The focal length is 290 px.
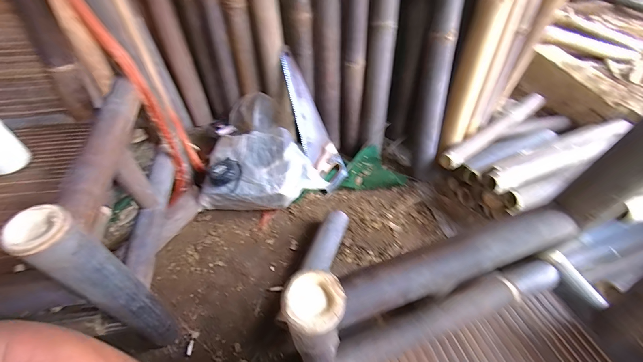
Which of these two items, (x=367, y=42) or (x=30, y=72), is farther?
(x=367, y=42)

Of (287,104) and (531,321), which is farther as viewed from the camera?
(287,104)

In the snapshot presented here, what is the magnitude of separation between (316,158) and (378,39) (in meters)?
0.419

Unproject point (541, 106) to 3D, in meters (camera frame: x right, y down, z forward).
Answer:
(0.920, -0.309, 1.221)

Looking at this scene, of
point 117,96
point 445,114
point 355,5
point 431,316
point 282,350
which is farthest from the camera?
point 445,114

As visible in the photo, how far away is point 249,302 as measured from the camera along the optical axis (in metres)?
0.786

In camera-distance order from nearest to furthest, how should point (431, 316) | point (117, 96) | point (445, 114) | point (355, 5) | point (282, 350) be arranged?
point (431, 316), point (117, 96), point (282, 350), point (355, 5), point (445, 114)

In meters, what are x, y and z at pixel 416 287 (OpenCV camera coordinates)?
(0.127, 0.142, 0.388)

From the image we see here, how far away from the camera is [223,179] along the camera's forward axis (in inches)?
34.45

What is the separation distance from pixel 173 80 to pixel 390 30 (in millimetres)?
816

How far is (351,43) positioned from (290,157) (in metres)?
0.410

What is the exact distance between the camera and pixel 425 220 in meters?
0.978

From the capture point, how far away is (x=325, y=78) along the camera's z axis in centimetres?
100.2

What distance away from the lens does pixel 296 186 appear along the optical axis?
3.010ft

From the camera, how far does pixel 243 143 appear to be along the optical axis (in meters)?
0.973

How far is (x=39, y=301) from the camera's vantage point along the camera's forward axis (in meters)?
0.474

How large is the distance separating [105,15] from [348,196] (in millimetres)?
792

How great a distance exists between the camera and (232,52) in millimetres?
1009

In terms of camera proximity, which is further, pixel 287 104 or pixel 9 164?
pixel 287 104

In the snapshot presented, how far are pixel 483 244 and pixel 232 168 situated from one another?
698 mm

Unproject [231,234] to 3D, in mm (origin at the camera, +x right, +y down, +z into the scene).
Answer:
(-280, 167, 911)

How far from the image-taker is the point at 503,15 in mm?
802

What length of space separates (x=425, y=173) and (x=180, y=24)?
39.78 inches
